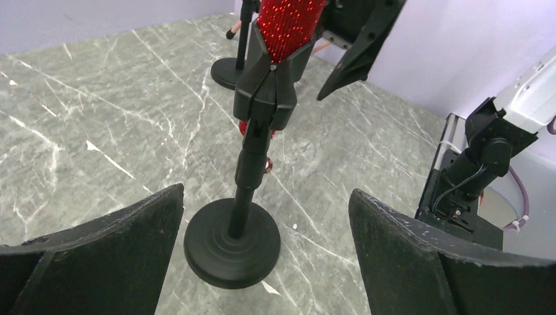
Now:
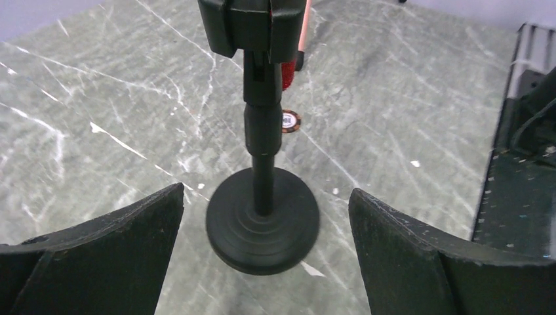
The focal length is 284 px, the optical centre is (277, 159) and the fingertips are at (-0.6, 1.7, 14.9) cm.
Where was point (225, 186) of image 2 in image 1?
[203, 211]
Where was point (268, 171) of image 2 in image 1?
[247, 202]
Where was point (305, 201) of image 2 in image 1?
[270, 231]
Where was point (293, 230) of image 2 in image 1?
[258, 253]
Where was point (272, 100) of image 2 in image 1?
[262, 150]
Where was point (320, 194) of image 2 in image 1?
[282, 227]
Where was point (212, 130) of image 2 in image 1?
[197, 163]
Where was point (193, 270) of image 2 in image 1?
[169, 280]
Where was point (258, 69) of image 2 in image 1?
[257, 130]
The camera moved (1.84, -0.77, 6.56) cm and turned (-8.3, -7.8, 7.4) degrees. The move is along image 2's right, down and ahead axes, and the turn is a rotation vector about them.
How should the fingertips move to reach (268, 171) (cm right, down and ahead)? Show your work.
Same point in image 1: (247, 202)
Lens distortion: small
With the camera's turn undone = (247, 202) rotated by (8.3, 7.8, -7.4) degrees = (289, 161)
Disparity in x = 289 - 268 = 21 px
Pixels from centre = 289 - 277 = 12 px
Depth = (focal length * move right - pixels from centre * move ahead) / disparity = (284 * 1.84 - 12 * 6.56) / 21 = (522.56 - 78.72) / 21 = 443.84 / 21 = 21.1 cm
Right of the camera = (x - centre x) * depth / focal length = (268 - 277) * 21.1 / 284 = -0.7 cm
Down from the camera = (y - centre y) * depth / focal length = (171 - 159) * 21.1 / 284 = 0.9 cm
Offset = (right, down, depth) - fingertips = (-0.7, 0.9, 21.1) - (-0.6, 1.7, 14.9) = (-0.1, -0.8, 6.2) cm
Is that point where the fingertips would close? no
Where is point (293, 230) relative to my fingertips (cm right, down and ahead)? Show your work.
Same point in image 1: (258, 253)
Lens distortion: small
With the camera's turn undone = (258, 253) rotated by (8.3, 7.8, -7.4) degrees = (306, 209)
Disparity in y = 209 - 230 = -21 px
Pixels from centre = 209 - 159 = 50 px
Depth = (focal length * move down - pixels from centre * move ahead) / disparity = (284 * (-0.77) - 50 * 6.56) / (-21) = (-218.68 - 328) / (-21) = -546.68 / (-21) = 26.0 cm
Right of the camera = (x - centre x) * depth / focal length = (293 - 277) * 26.0 / 284 = 1.5 cm
Down from the camera = (y - centre y) * depth / focal length = (230 - 159) * 26.0 / 284 = 6.5 cm
Offset = (right, down, depth) - fingertips = (1.5, 6.5, 26.0) - (-0.6, 1.7, 14.9) = (2.1, 4.8, 11.1) cm
Is that point where the fingertips would close? no
